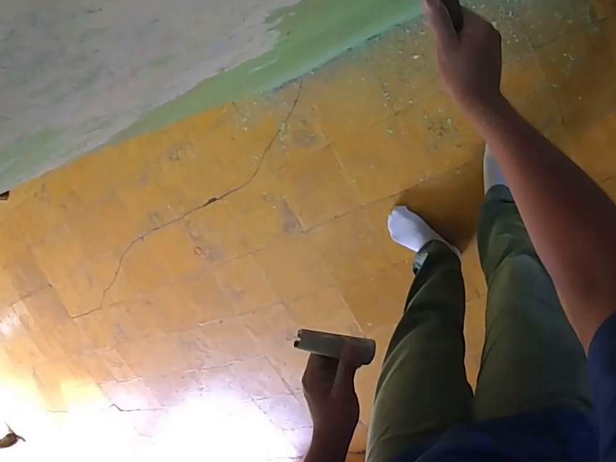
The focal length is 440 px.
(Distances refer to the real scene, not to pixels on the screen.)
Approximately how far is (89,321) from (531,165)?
204.0 centimetres

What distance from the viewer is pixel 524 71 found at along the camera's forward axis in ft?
3.089

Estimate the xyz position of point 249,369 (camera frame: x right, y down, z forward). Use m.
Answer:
(-0.231, 0.550, 1.668)

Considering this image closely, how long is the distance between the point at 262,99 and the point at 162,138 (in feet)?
1.226

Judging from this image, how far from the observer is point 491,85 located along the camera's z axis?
40.5 centimetres

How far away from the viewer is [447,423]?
0.582 meters

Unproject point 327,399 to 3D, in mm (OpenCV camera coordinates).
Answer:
(21, 195, 481)

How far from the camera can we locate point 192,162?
1.344 metres

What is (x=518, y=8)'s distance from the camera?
876 millimetres

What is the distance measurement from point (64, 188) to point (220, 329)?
830 millimetres

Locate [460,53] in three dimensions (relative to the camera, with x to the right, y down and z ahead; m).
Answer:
(0.155, -0.178, 0.401)

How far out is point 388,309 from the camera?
1356 millimetres

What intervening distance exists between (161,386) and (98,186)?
0.982 meters

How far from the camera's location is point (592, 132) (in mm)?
952

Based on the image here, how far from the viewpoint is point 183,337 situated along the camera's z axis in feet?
5.519

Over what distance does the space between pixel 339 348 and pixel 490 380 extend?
27.6cm

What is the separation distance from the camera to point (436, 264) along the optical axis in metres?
1.048
